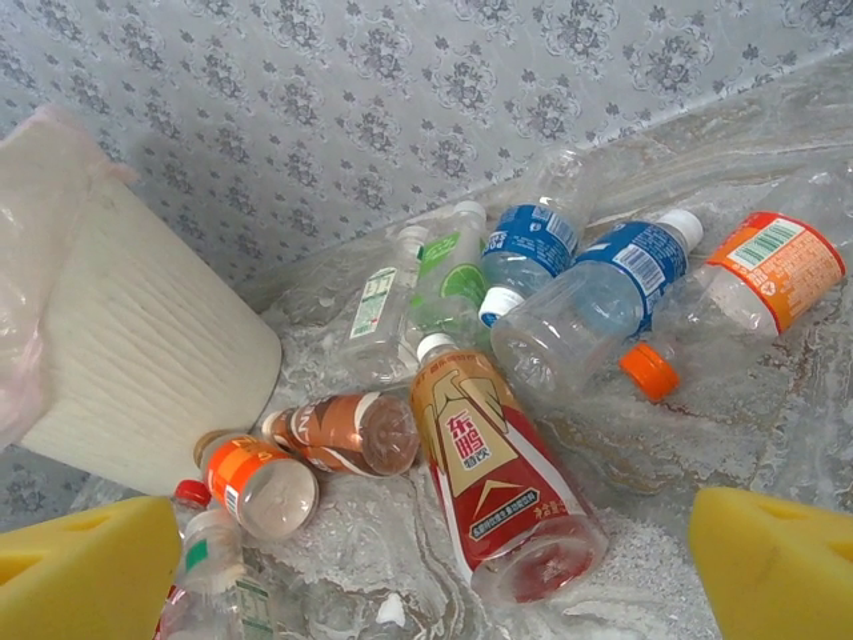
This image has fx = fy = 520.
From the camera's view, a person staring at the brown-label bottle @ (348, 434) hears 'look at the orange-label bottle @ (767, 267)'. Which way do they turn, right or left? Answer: Right
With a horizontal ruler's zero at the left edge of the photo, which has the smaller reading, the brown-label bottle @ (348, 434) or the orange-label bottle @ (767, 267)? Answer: The brown-label bottle
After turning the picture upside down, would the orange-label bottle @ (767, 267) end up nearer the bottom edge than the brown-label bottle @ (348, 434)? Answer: Yes
